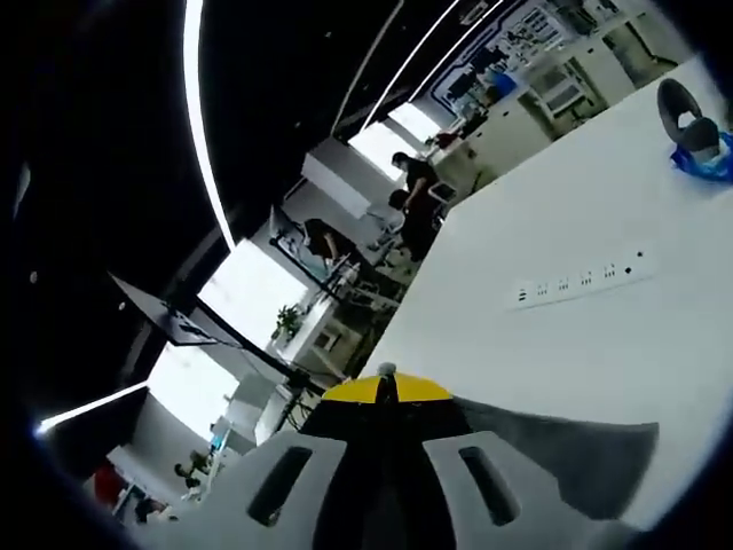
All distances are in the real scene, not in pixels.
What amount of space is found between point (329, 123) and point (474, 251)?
439.9 centimetres

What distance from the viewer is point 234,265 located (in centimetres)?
405.9

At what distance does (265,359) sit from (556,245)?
0.96m

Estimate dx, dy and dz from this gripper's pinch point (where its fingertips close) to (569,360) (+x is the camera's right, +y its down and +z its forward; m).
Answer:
(0.228, 0.064, 0.091)

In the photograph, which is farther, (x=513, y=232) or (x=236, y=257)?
(x=236, y=257)

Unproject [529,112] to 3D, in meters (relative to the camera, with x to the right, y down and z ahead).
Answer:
(1.399, -1.439, 1.607)

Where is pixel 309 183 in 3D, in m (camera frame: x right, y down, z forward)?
(-1.496, -1.747, 4.781)

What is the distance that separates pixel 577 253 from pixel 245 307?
4.66 meters

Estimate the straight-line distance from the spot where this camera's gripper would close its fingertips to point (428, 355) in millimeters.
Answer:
401

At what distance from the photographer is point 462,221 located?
85.3 centimetres

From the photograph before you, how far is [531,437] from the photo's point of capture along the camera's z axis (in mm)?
189

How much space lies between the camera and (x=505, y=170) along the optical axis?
221.4 cm

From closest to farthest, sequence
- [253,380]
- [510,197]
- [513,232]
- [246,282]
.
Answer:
[513,232] → [510,197] → [253,380] → [246,282]

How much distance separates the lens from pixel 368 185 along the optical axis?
4.27m

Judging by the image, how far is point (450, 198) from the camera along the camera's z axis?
2281mm

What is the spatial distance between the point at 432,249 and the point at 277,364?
0.75 meters

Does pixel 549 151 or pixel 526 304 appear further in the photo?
pixel 549 151

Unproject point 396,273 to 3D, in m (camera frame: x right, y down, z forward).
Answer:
(0.235, 0.099, 3.453)

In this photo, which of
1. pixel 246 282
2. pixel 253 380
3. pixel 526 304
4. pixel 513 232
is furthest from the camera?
pixel 246 282

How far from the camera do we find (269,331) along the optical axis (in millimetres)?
3988

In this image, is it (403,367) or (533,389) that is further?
(403,367)

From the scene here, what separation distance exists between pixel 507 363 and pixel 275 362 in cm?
80.8

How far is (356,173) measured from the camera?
4.25 meters

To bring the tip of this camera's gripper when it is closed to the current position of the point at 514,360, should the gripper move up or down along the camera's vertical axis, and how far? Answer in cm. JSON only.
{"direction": "down", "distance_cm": 8.5}

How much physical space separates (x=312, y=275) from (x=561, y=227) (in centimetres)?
175.3

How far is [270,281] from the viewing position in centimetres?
426.4

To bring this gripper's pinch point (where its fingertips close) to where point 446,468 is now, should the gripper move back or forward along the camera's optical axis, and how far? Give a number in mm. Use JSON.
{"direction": "back", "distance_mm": 84}
